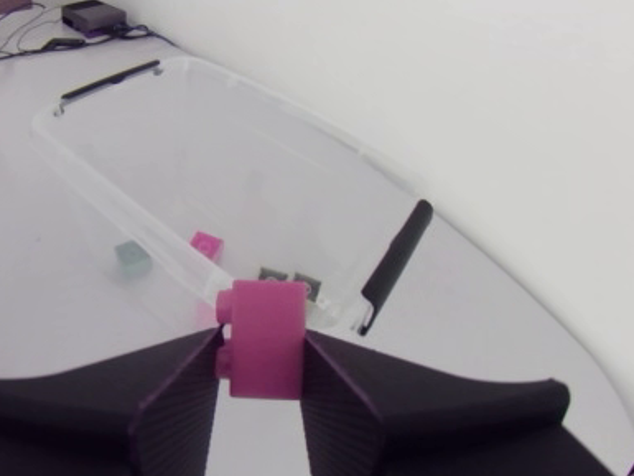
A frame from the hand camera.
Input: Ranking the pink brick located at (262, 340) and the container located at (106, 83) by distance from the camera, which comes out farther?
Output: container
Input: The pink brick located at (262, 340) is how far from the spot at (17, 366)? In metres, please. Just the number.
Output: 0.311
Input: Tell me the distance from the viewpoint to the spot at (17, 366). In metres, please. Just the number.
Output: 0.247
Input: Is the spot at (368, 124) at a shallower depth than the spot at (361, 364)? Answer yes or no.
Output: no
